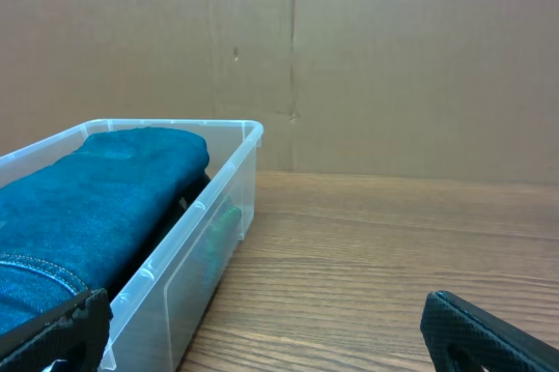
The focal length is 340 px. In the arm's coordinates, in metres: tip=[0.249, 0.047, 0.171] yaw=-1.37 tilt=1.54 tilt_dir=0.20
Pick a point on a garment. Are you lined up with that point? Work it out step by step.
Garment: pixel (42, 244)
Going straight down, the gripper lands: below the picture
Error right in the picture ≈ -0.163 m
Error up in the picture ≈ 0.123 m
Picture right, in the arm's axes = (cos(yaw), sin(yaw)) = (cos(-1.37), sin(-1.37)) = (0.199, -0.980)
Picture up, in the arm's axes = (-sin(yaw), cos(yaw)) = (0.980, 0.199)
Move = error right × picture right + error up × picture up = -0.163 × (0.199, -0.980) + 0.123 × (0.980, 0.199) = (0.088, 0.184) m
Goal = tip + move = (0.249, 0.047) + (0.088, 0.184) = (0.337, 0.231) m
Length of the move = √(0.088² + 0.184²) = 0.204 m
Lined up (within 0.02 m)? 0.204 ≥ 0.02, so no
